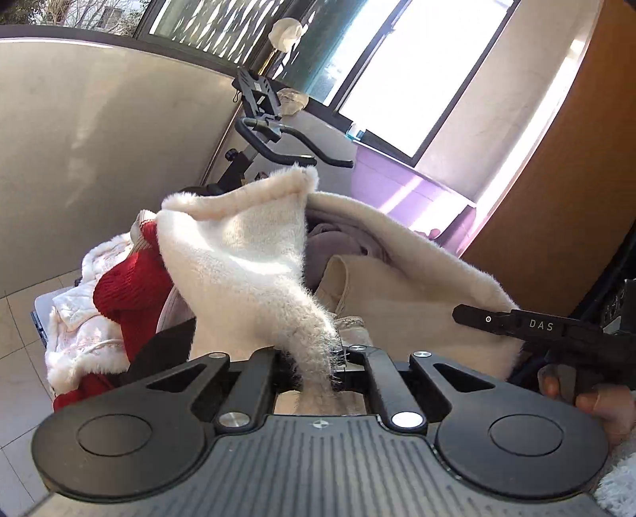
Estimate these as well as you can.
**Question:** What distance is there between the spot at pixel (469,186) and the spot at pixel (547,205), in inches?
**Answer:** 23.7 in

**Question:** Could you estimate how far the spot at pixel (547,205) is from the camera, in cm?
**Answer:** 44.4 cm

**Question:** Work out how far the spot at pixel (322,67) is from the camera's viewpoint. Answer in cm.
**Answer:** 127.4 cm

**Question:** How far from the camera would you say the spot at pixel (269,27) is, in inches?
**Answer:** 47.6 in

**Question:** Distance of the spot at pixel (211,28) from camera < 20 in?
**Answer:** No

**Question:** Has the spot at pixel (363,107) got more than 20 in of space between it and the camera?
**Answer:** Yes

